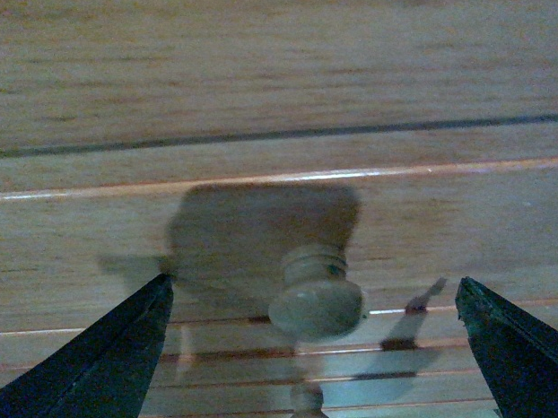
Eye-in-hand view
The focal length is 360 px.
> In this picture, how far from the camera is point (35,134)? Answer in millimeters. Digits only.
64
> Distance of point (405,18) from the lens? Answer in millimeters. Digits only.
54
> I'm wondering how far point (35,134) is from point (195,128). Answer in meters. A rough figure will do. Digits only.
0.03
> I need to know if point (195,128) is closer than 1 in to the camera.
No
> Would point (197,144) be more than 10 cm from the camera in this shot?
No
